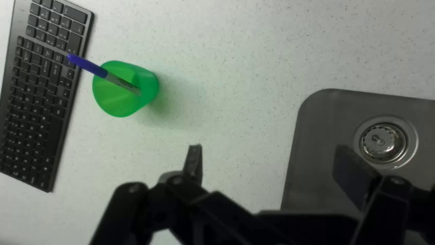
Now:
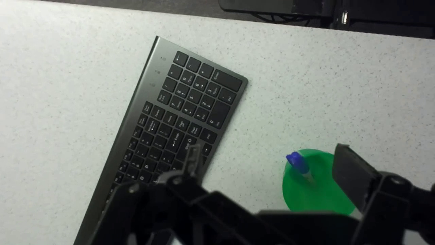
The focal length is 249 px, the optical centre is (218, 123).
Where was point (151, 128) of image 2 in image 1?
[26, 58]
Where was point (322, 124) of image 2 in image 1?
[152, 48]
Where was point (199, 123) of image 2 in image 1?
[61, 52]
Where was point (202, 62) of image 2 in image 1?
[53, 0]
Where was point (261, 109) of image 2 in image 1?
[107, 38]
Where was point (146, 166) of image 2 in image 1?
[28, 90]
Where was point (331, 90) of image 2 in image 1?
[155, 17]
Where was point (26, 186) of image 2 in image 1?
out of view
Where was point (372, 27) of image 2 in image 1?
out of view
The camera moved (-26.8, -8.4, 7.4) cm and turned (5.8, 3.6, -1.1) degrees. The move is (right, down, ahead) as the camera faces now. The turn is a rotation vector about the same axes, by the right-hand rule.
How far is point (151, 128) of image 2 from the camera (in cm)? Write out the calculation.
Same point in image 1: (26, 58)
Lens distortion: small
Without the rotation = (26, 58) rotated by (-5.8, -3.6, 1.1) degrees = (6, 78)
Disparity in x = 6 - 151 = -145 px
Pixels from centre = 6 - 218 = -212 px
Depth = (focal length * move right - pixels from centre * move ahead) / disparity = (249 * (-26.8) - (-212) * 7.4) / (-145) = (-6673.2 - (-1568.8)) / (-145) = -5104.4 / (-145) = 35.2 cm
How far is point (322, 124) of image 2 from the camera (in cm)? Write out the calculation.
Same point in image 1: (152, 48)
Lens distortion: small
Without the rotation = (152, 48) rotated by (-5.8, -3.6, 1.1) degrees = (138, 72)
Disparity in x = 138 - 322 = -184 px
Pixels from centre = 138 - 218 = -80 px
Depth = (focal length * move right - pixels from centre * move ahead) / disparity = (249 * (-26.8) - (-80) * 7.4) / (-184) = (-6673.2 - (-592)) / (-184) = -6081.2 / (-184) = 33.0 cm
